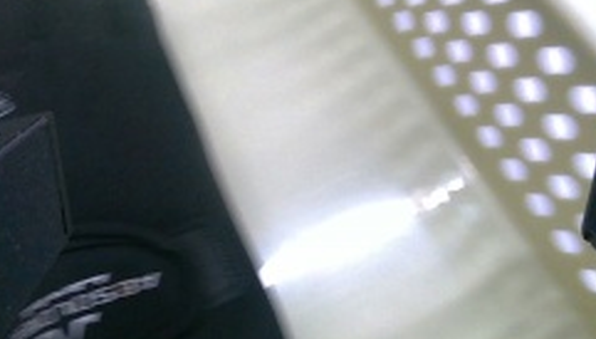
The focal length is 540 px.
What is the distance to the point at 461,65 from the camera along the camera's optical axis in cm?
19.8

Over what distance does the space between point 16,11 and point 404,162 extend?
160 millimetres

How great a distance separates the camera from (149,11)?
20.5 centimetres

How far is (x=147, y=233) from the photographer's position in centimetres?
15.6

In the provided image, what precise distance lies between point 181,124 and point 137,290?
0.188 feet

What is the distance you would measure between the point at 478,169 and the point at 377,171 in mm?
39

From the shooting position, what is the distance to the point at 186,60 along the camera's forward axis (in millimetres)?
226

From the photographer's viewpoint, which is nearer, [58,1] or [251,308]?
[251,308]

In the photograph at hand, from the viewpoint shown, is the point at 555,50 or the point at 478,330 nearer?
the point at 555,50

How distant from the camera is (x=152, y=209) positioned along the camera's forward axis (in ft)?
0.532

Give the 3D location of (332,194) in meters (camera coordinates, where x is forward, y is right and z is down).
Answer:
(0.207, 0.013, 0.009)

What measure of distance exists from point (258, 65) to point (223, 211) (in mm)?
82

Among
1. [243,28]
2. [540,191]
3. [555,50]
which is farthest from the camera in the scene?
[243,28]

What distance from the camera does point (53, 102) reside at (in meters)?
0.174

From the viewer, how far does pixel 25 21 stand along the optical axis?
19.7cm

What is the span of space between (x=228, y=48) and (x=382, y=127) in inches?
2.92

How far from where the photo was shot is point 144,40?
19.3 cm

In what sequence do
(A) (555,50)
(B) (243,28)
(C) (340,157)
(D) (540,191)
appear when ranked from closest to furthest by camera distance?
(A) (555,50) < (D) (540,191) < (C) (340,157) < (B) (243,28)

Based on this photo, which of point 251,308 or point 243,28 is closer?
point 251,308

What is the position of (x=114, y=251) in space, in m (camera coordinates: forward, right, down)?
(0.152, -0.052, 0.023)

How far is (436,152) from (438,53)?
40 millimetres

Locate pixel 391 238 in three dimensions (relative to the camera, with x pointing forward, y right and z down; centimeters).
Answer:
(20.1, 3.5, 2.6)

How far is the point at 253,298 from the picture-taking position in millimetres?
162
